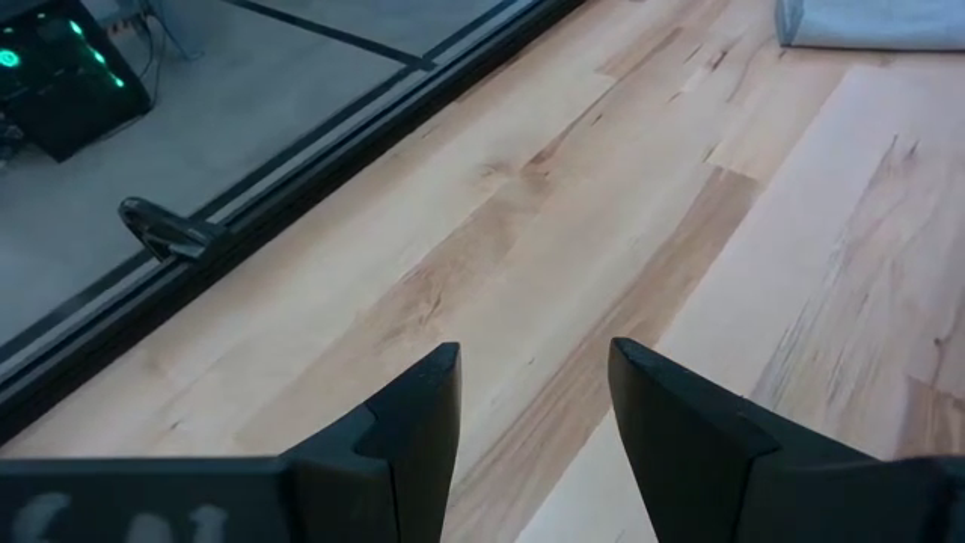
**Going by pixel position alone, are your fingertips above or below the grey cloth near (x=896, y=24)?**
Below

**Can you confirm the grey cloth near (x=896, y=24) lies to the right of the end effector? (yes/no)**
Yes

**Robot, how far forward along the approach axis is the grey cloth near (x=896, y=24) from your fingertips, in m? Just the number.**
0.286

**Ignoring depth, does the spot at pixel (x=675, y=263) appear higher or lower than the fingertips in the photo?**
Higher

